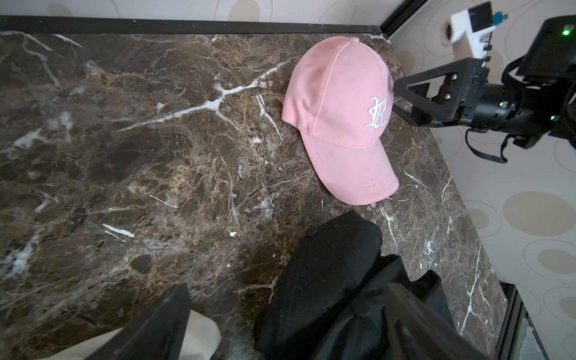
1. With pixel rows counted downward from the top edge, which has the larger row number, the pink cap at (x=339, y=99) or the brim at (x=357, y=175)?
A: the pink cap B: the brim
B
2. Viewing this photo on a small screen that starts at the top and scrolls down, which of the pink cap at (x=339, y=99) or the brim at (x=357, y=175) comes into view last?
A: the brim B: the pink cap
A
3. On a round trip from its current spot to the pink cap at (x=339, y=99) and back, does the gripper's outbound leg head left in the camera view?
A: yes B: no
B
